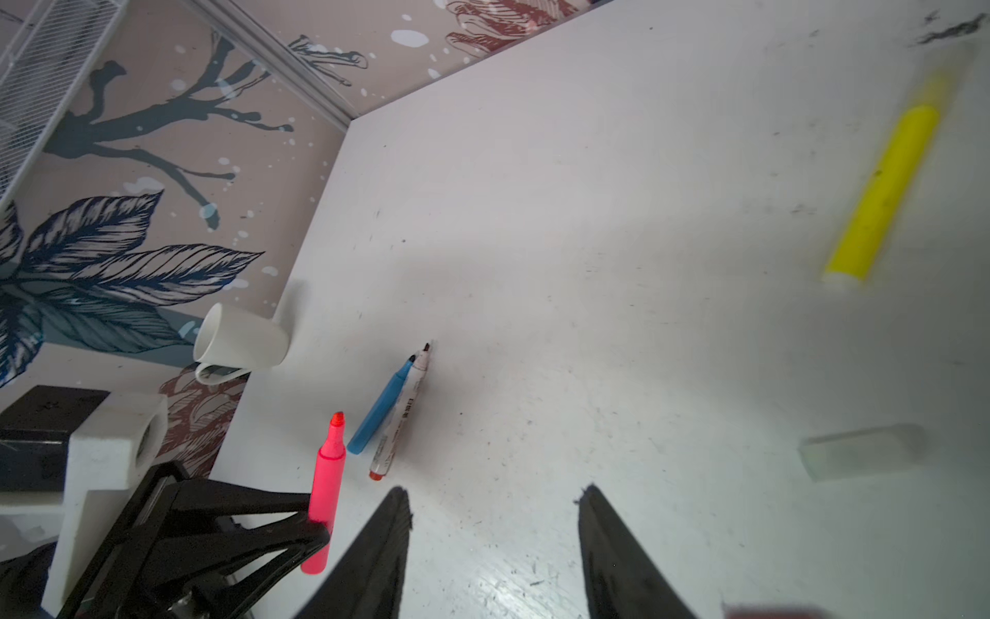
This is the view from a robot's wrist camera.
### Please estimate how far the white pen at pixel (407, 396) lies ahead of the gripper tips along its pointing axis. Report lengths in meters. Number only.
0.206

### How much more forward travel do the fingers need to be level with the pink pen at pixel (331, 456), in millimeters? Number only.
74

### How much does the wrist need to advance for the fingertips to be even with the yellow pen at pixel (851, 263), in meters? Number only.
0.108

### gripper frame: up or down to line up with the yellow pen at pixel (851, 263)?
up

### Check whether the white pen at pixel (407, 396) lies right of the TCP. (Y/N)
N

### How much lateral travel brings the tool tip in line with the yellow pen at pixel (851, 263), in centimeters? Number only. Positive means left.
-18.3

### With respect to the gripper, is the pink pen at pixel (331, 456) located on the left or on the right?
left

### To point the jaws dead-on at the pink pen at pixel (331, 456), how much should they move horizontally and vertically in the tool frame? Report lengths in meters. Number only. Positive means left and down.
0.090, 0.068

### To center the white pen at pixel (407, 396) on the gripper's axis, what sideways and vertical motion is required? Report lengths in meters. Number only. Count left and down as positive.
0.086, 0.139

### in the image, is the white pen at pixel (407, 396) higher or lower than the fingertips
higher

